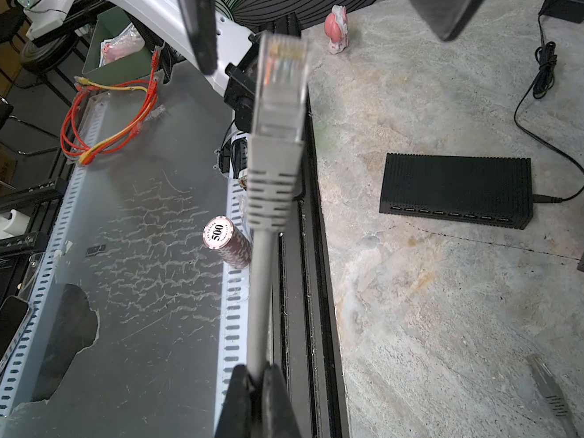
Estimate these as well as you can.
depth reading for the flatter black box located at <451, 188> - 33 cm.
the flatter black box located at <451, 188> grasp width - 7 cm.
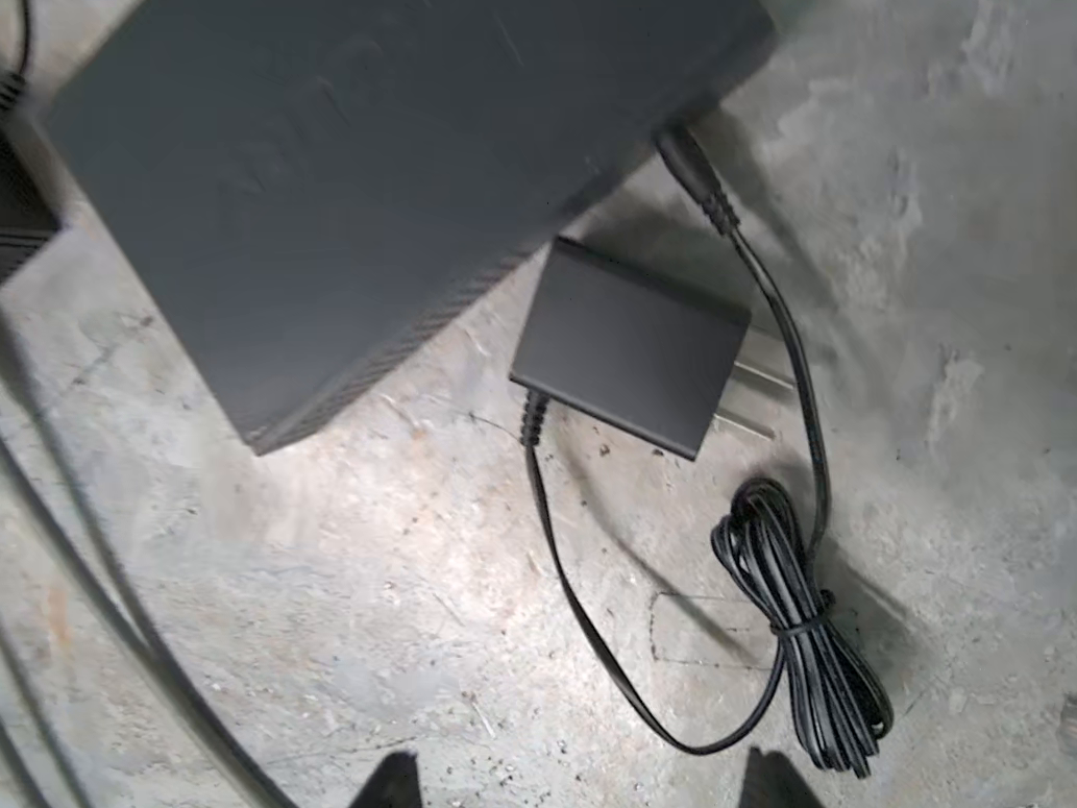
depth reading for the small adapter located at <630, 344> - 16 cm.
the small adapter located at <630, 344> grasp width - 3 cm.
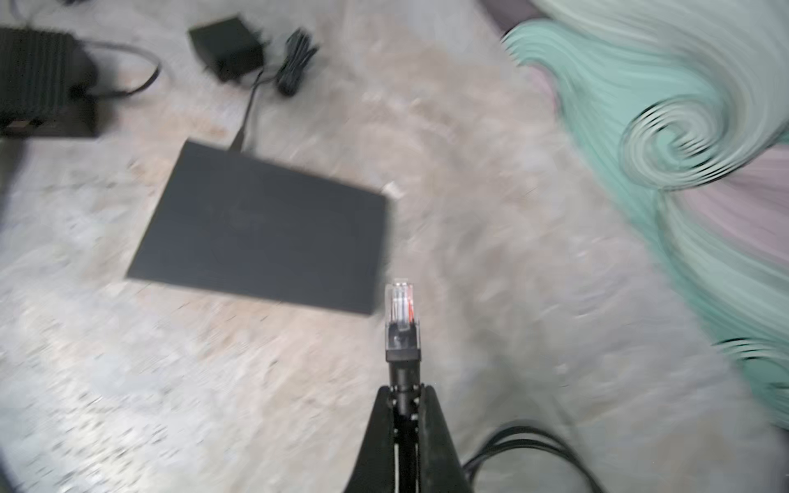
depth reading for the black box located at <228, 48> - 24 cm.
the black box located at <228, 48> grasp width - 5 cm.
